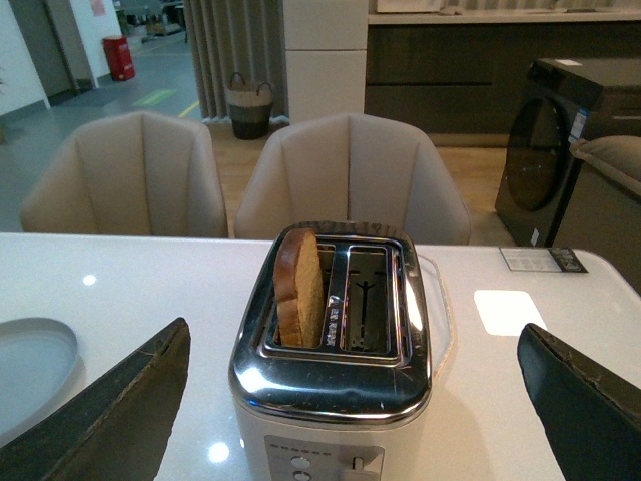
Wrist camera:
Q1. The bread at [299, 289], left of the hand or right of it?
A1. left

Q2. Is 10 cm more than the distance from the fingertips to the toaster at [335, 370]? (Y/N)
A2. N.

Q3. I need the approach-axis distance from the fingertips to the bread at [299, 289]. [centimetres] Roughly is fine. Number only.
A3. 19

